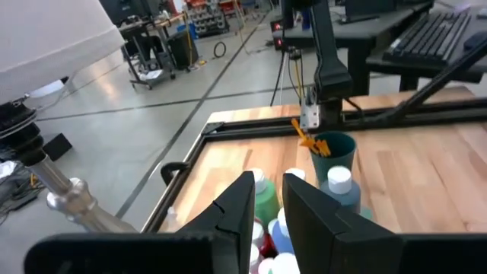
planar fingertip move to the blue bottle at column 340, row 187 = 10.3 cm right and 10.0 cm down
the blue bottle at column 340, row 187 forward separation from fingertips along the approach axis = 16.2 cm
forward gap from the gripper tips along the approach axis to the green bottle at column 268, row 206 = 19.0 cm
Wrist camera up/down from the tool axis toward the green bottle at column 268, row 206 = down
